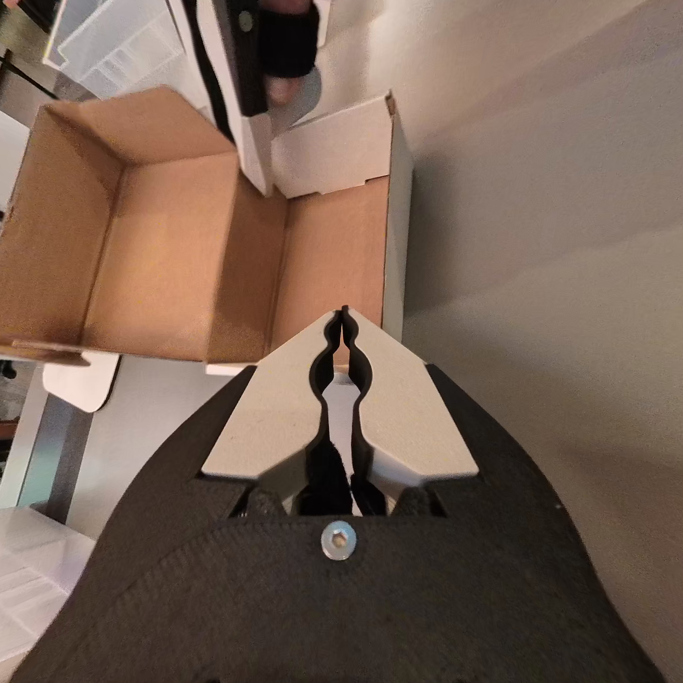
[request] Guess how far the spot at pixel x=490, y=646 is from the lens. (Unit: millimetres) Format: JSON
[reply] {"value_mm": 39}
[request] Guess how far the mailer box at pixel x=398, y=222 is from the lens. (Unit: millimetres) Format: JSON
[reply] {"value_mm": 164}
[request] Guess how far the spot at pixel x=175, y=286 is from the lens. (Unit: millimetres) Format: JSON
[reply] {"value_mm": 189}
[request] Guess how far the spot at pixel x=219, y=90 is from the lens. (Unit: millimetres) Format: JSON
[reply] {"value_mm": 175}
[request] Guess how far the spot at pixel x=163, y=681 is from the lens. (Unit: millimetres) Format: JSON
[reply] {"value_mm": 36}
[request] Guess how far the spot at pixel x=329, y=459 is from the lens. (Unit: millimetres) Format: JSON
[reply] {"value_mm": 179}
